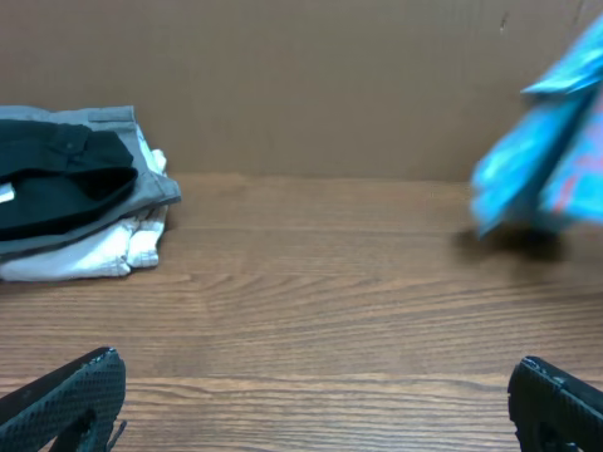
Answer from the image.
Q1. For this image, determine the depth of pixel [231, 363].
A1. Around 0.306 meters

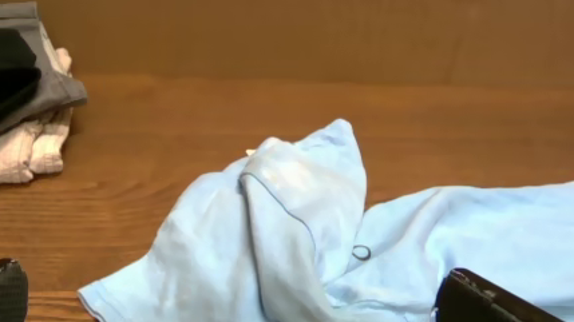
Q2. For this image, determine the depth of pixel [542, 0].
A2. Around 0.615 meters

